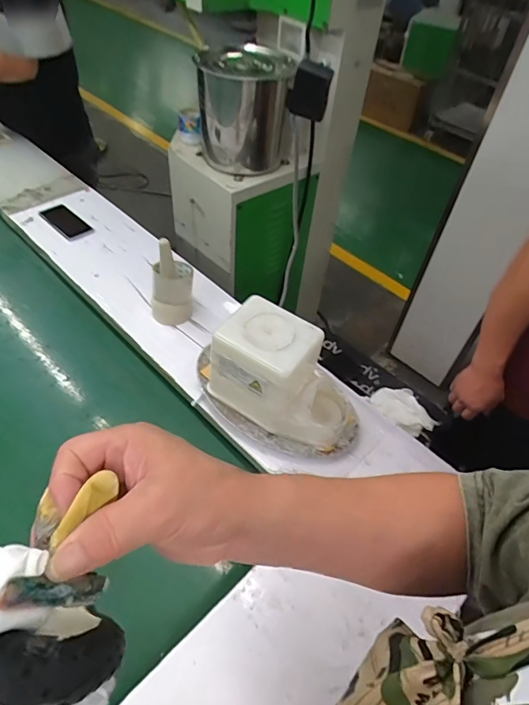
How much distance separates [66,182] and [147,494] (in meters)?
1.315

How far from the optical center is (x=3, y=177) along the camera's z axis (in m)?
1.269

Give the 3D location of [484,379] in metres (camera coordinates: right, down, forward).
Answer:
(0.428, 0.053, 0.860)

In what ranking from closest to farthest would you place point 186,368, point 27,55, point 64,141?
point 186,368
point 27,55
point 64,141

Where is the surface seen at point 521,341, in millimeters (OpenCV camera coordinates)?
(446, -18, 768)

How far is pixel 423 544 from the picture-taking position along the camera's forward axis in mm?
330

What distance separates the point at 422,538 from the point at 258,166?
126.7 cm

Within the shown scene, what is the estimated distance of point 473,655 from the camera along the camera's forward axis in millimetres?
244

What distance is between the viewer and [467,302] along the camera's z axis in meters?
1.509

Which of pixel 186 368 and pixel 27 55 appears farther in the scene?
pixel 27 55

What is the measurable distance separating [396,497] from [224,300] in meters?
0.732

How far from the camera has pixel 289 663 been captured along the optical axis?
22.93 inches

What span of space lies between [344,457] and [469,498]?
418 mm

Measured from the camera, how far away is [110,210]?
1.225m

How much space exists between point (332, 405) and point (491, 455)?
1.473ft

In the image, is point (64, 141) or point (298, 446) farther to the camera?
point (64, 141)

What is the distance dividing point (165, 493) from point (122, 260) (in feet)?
3.158

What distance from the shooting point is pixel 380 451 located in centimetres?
78.4

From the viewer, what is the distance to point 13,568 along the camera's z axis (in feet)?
0.706

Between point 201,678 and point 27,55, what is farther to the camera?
point 27,55

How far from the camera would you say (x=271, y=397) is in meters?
0.708

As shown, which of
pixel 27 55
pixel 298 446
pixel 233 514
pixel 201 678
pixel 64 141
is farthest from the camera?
pixel 64 141

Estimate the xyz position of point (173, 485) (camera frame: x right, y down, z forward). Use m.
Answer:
(-0.049, 0.073, 0.242)
